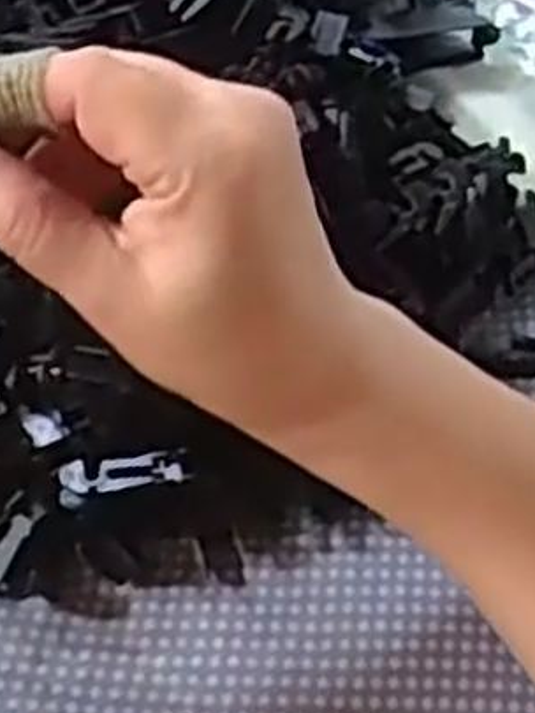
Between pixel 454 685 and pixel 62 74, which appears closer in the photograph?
pixel 62 74

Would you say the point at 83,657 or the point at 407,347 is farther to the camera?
the point at 83,657

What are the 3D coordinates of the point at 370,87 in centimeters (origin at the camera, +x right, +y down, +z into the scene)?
(3.5, -9.3, 43.8)

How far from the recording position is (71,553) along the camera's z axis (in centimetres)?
38.6

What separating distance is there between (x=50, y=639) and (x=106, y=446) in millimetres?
57

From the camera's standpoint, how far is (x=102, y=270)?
0.980 feet

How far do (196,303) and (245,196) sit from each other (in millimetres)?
30

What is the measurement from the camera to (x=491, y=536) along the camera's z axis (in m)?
0.337

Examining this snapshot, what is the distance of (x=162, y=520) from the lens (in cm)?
39.2

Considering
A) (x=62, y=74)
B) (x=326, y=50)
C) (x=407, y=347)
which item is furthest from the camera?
(x=326, y=50)

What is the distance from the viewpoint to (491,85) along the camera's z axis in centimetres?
50.5

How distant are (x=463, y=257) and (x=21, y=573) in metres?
0.177

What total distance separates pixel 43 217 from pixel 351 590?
0.155m

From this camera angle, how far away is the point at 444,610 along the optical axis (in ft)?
1.263

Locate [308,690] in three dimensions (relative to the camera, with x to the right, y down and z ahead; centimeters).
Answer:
(1.1, 9.3, 37.1)

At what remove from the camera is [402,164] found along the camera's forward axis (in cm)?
43.1

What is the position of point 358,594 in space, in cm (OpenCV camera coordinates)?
(2.6, 6.9, 38.7)

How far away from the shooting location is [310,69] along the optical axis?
16.80 inches

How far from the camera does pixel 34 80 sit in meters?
0.288

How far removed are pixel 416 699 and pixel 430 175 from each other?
163mm

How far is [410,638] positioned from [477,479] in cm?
6.9

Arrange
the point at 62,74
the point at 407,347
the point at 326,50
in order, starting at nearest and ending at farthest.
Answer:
1. the point at 62,74
2. the point at 407,347
3. the point at 326,50
